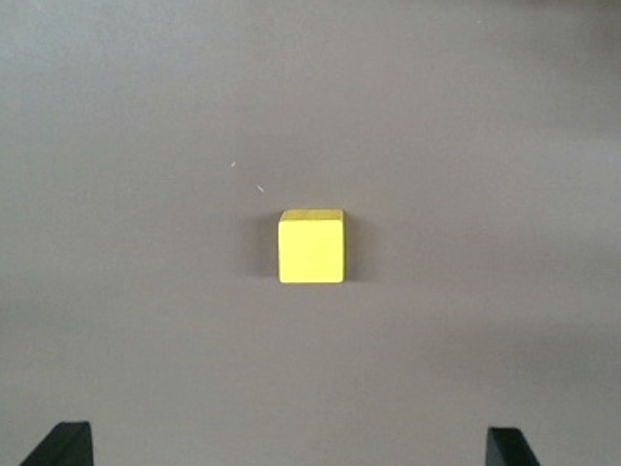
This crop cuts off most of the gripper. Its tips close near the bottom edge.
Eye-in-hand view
(1) gap between jaw tips and the block? Answer in cm.
Solution: approximately 35.3 cm
